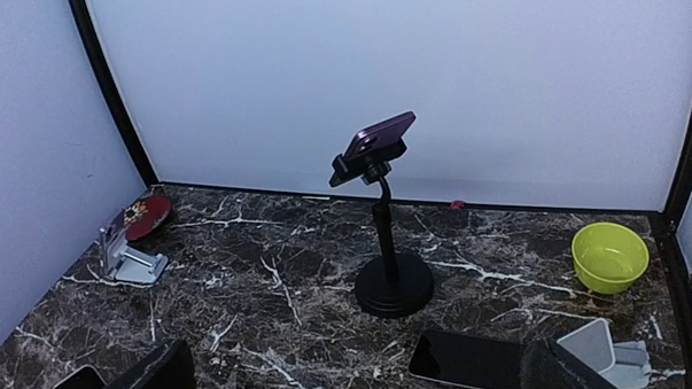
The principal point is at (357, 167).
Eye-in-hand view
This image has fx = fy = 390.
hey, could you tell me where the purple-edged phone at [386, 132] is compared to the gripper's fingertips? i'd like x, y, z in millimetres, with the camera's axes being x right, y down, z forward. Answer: (29, -86, 290)
